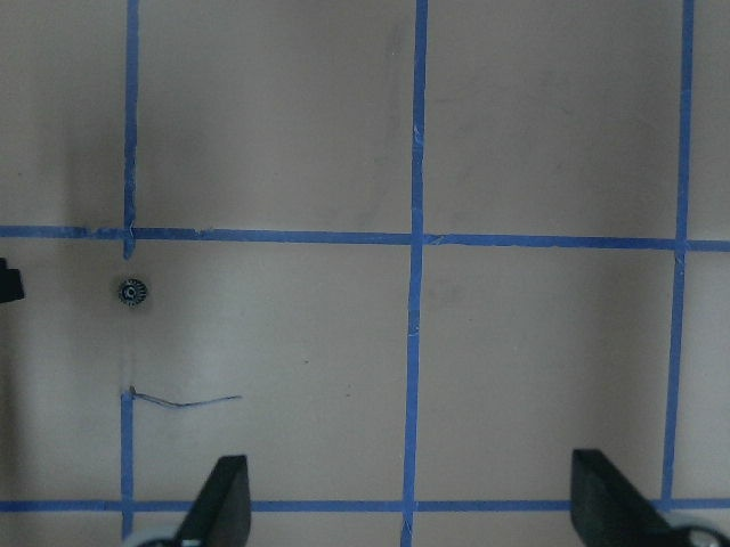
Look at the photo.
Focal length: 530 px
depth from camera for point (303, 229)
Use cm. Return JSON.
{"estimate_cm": 45.8}
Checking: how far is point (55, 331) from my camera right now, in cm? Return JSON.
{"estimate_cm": 45.1}
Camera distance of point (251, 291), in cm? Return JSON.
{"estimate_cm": 45.8}
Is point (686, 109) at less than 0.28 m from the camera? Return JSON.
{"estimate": false}
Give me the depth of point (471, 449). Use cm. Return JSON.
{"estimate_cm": 47.5}
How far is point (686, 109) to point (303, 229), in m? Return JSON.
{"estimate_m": 0.357}
